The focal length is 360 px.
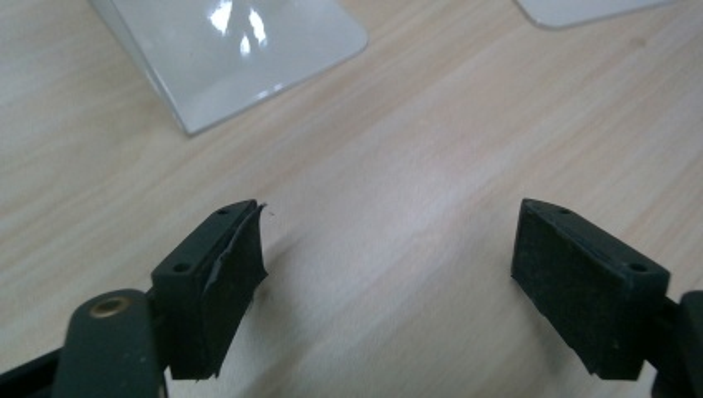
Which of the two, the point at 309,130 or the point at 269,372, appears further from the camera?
the point at 309,130

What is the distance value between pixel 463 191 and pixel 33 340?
14.0cm

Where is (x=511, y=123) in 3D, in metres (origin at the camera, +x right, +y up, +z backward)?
(0.060, 0.028, -0.134)

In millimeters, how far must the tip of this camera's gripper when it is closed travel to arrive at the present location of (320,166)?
32

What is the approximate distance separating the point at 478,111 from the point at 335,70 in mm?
60

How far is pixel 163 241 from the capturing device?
0.386ft

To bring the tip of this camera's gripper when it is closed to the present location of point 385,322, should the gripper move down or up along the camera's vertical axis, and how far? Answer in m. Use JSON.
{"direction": "down", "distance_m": 0.028}

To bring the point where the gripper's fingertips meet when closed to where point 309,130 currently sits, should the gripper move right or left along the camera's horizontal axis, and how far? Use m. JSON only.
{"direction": "left", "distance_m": 0.026}

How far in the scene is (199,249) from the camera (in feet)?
0.232

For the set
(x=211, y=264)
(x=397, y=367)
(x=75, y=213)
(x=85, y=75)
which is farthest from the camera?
(x=85, y=75)

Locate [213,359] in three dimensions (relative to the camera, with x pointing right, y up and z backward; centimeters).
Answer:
(-2.6, -3.0, -6.7)

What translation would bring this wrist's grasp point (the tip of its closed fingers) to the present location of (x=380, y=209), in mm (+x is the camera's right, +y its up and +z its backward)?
(0, 4, -7)

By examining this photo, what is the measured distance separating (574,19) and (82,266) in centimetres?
21.4

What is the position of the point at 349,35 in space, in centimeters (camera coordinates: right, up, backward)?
(-0.1, 7.1, -15.6)

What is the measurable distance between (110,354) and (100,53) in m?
0.155

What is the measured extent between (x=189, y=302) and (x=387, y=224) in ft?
0.225

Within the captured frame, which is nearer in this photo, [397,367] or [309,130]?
[397,367]

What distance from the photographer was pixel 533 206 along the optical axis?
0.283 feet

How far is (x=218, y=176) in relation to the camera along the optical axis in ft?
0.420

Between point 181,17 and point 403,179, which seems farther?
point 181,17

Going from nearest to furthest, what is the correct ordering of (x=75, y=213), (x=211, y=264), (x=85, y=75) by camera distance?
(x=211, y=264), (x=75, y=213), (x=85, y=75)

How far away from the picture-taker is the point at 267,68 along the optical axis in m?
0.150

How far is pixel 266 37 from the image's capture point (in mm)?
158

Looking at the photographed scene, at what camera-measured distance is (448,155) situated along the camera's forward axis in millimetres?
129

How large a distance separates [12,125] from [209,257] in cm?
13.4

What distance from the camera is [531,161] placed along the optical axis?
0.415ft

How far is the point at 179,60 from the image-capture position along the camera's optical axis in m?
0.153
